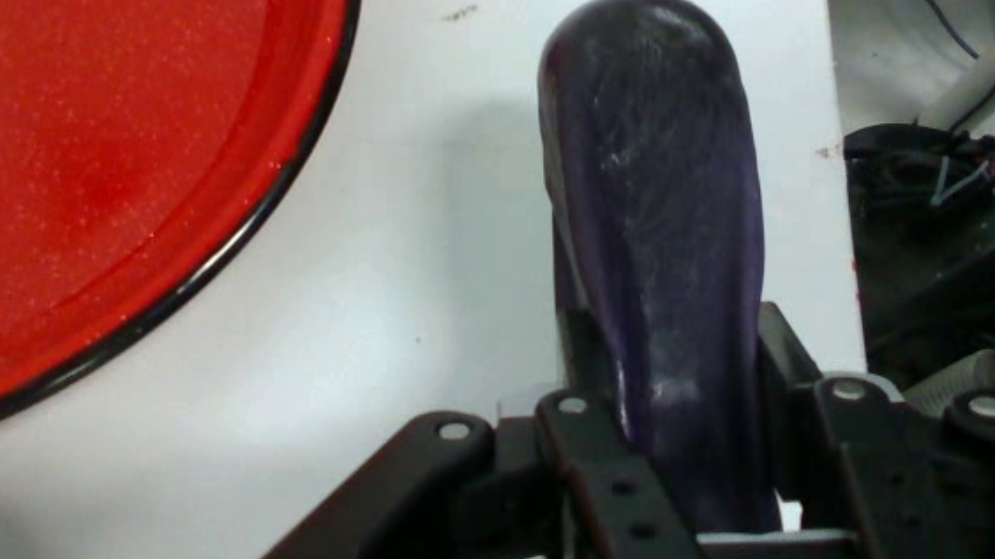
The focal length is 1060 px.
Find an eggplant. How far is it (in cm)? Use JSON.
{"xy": [658, 245], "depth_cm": 17.7}
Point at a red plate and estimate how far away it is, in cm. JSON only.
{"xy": [112, 87], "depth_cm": 25.3}
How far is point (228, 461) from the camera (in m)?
0.231
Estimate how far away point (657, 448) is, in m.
0.170
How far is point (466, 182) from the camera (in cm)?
25.9
